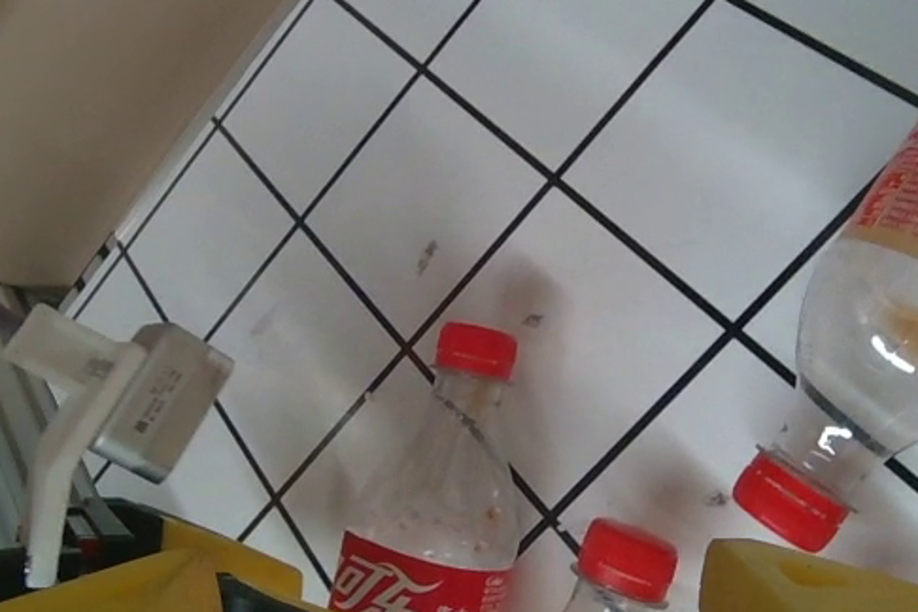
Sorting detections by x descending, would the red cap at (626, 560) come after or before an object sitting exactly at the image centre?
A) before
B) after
A)
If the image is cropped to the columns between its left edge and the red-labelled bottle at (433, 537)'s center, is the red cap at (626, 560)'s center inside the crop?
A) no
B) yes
A)
